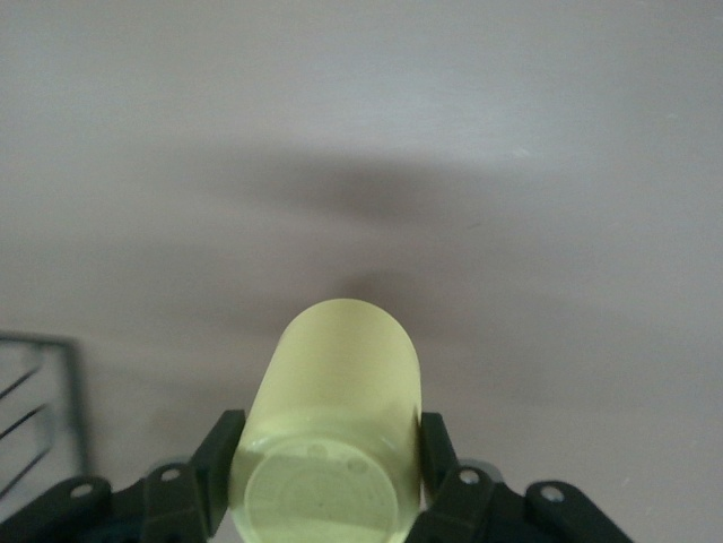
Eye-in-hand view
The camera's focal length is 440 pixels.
Q1. Give the depth of the spot at pixel x=26, y=334 relative to the camera. Give it in inches. Answer in JSON.
A1. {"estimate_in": 13.1}

Q2. Report the depth value at the spot at pixel x=630, y=270. Give it in inches. Answer in JSON.
A2. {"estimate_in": 11.4}

Q3. Is the spot at pixel x=46, y=130 more than 17 inches from where the picture was taken? Answer in JSON.
A3. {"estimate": false}

